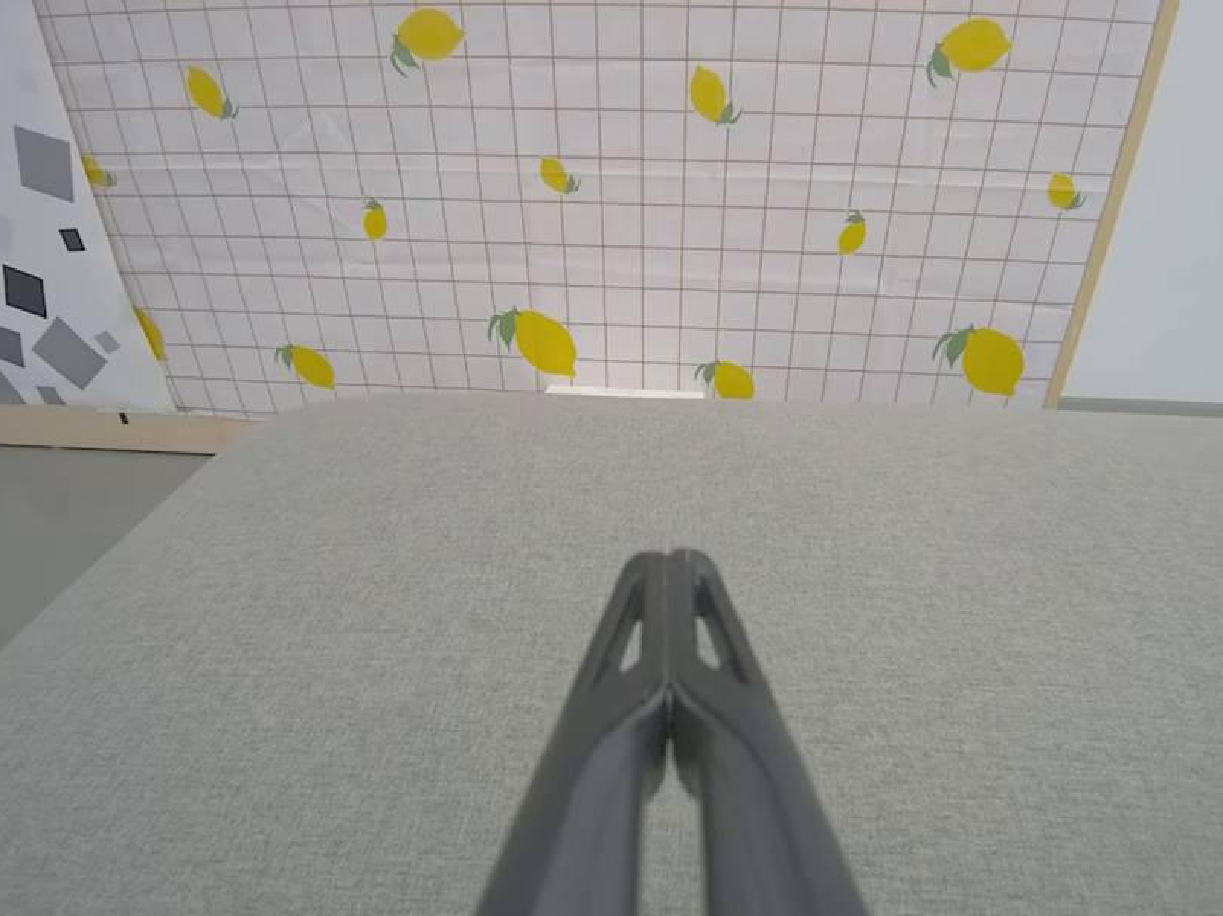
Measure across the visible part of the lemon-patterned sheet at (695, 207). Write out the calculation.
Real size ≈ 124.4 cm
Edges: (102, 207), (1101, 207)
Size in the image = 1101 - 102 = 999 px
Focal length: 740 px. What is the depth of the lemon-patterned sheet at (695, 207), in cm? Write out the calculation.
Depth = focal length * real size / size in the image = 740 * 124.4 / 999 = 92.1 cm
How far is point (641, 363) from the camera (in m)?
1.010
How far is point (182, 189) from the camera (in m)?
0.925
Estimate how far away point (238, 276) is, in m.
0.986
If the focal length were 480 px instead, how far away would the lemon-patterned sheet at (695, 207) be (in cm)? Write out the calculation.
Depth = focal length * real size / size in the image = 480 * 124.4 / 999 = 59.8 cm
